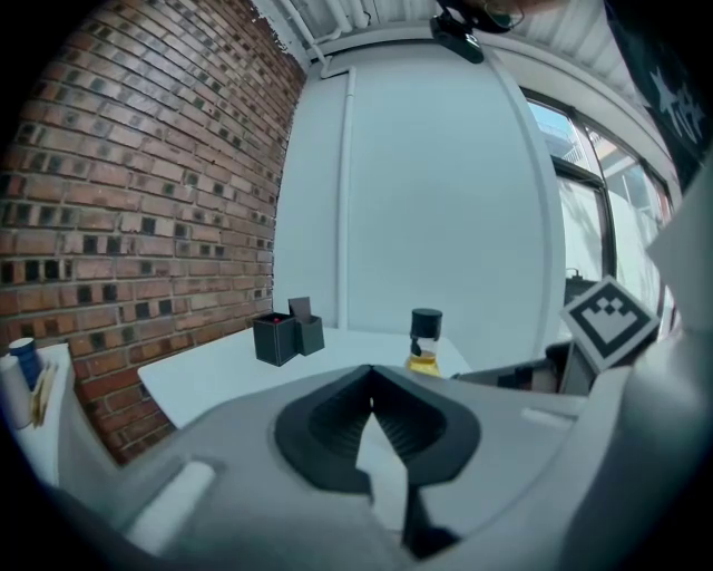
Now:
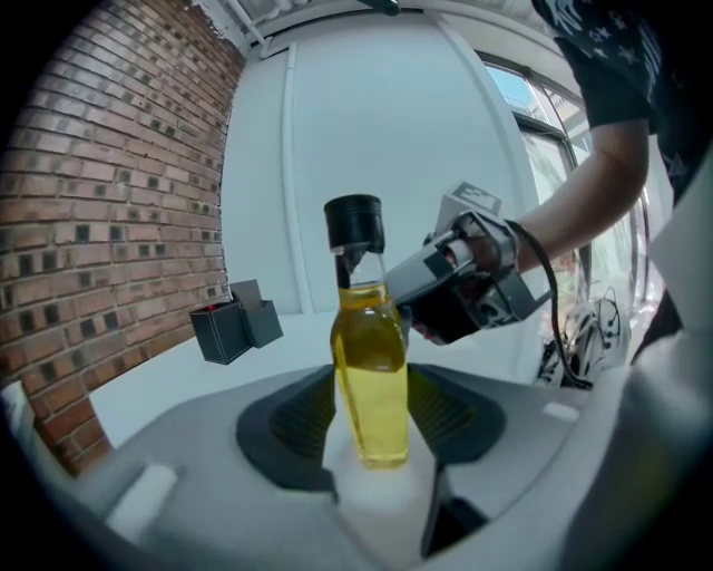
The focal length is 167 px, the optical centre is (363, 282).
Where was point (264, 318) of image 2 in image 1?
[313, 331]
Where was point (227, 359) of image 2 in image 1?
[281, 362]
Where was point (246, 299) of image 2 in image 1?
[300, 313]
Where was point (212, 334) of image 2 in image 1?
[273, 341]
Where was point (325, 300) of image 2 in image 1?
[358, 320]
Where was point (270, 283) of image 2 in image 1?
[313, 296]
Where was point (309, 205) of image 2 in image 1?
[358, 232]
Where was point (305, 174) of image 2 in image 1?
[359, 205]
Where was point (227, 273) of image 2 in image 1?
[273, 279]
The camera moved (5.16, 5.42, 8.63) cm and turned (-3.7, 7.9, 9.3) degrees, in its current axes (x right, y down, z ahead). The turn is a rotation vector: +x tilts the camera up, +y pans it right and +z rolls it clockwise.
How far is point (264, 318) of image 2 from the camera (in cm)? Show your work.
Match in image 1: (313, 331)
Lens distortion: too large to triangulate
Estimated depth ≈ 36.6 cm
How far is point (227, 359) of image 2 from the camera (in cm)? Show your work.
Match in image 1: (281, 362)
Lens distortion: too large to triangulate
Estimated depth ≈ 26.7 cm
